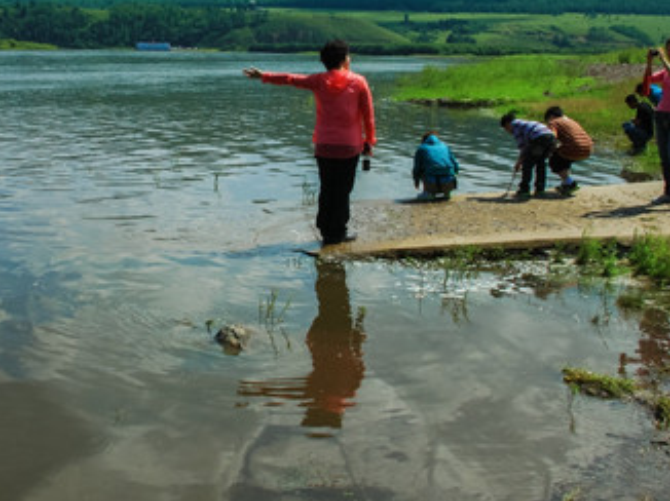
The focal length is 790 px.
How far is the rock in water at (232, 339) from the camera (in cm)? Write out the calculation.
Opposite edges: (213, 338), (250, 338)
Actual size: about 35.8 cm
Size in the image = 250 - 213 = 37 px
Depth = focal length * actual size / size in the image = 790 * 35.8 / 37 = 764.4 cm
